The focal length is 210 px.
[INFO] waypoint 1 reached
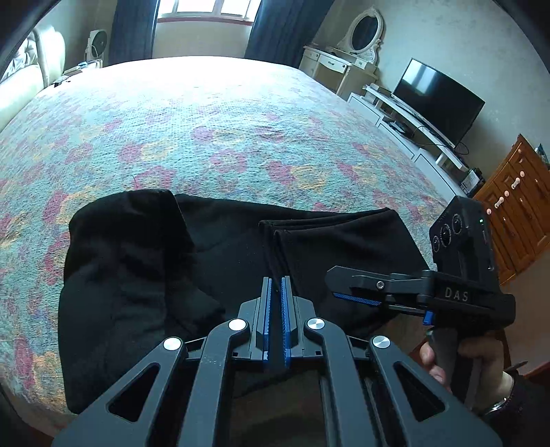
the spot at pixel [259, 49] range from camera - 2104 millimetres
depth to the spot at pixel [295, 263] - 223 millimetres
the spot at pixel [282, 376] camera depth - 161 millimetres
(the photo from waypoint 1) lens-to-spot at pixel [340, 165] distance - 431 millimetres
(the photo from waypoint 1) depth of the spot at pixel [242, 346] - 71 millimetres
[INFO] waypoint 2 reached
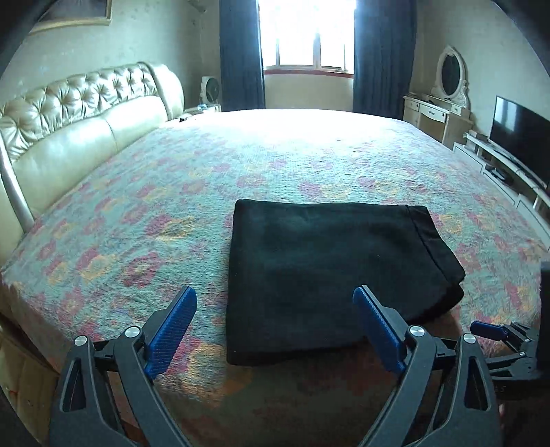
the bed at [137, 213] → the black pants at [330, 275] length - 423 millimetres
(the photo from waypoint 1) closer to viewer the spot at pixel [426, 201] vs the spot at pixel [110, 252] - The spot at pixel [110, 252]
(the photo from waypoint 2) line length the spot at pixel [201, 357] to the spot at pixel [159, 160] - 735 millimetres
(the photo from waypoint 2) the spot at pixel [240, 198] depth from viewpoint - 427 millimetres
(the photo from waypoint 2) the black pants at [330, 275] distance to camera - 216 millimetres
